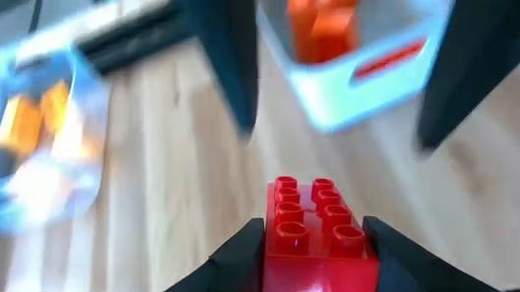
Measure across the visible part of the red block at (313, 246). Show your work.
Actual span: about 3.0 cm
Edge pixels: (265, 244), (371, 249)
Span in the image = sqrt((371 - 265)^2 + (249 - 244)^2) = 106 px
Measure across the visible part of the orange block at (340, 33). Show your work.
Actual span: about 3.7 cm
Edge pixels: (313, 37), (356, 31)
Span in the image = sqrt((356 - 313)^2 + (37 - 31)^2) = 43 px
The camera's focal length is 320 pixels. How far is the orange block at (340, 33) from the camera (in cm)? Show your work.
Distance from the camera = focal length * actual span / span in the image = 320 * 3.7 / 43 = 27.5 cm
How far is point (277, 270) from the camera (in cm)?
8.2
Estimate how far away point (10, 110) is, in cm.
37.5
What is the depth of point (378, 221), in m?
0.10
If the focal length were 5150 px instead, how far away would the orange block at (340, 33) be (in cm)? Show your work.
Distance from the camera = focal length * actual span / span in the image = 5150 * 3.7 / 43 = 443.1 cm
